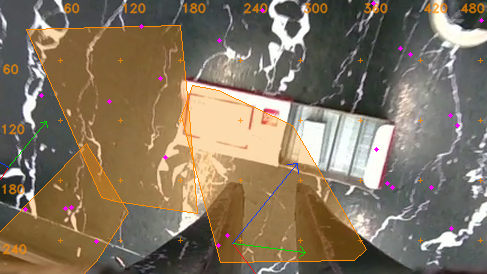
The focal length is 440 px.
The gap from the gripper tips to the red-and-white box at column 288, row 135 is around 11.2 cm.
